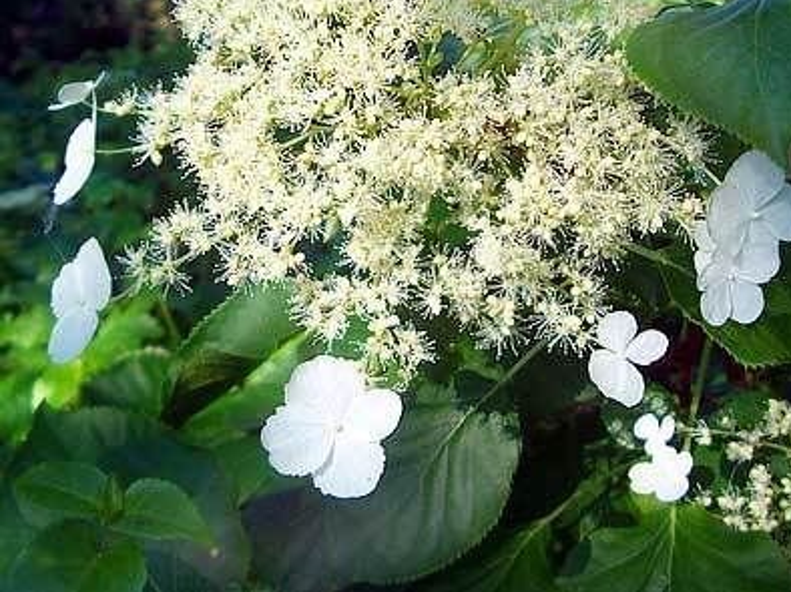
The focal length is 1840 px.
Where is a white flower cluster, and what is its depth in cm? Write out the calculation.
Pixel: (418, 131)
Edges: (141, 123), (703, 143)
Size in the image = sqrt((703 - 141)^2 + (143 - 123)^2) = 562 px
True size ≈ 13.0 cm
Distance = focal length * true size / size in the image = 1840 * 13.0 / 562 = 42.6 cm
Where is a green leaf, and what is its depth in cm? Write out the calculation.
Pixel: (402, 506)
Edges: (261, 574), (516, 438)
Size in the image = sqrt((516 - 261)^2 + (574 - 438)^2) = 289 px
True size ≈ 7.6 cm
Distance = focal length * true size / size in the image = 1840 * 7.6 / 289 = 48.4 cm
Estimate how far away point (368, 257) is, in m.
0.412
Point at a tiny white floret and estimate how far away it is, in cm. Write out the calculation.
Pixel: (332, 428)
Edges: (322, 356), (342, 496)
Size in the image = sqrt((342 - 322)^2 + (496 - 356)^2) = 141 px
True size ≈ 3.2 cm
Distance = focal length * true size / size in the image = 1840 * 3.2 / 141 = 41.8 cm
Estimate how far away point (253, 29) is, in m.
0.436
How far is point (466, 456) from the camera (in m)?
0.481
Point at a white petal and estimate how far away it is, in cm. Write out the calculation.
Pixel: (77, 163)
Edges: (61, 205), (89, 119)
Size in the image = sqrt((89 - 61)^2 + (205 - 119)^2) = 90 px
True size ≈ 2.3 cm
Distance = focal length * true size / size in the image = 1840 * 2.3 / 90 = 47.0 cm
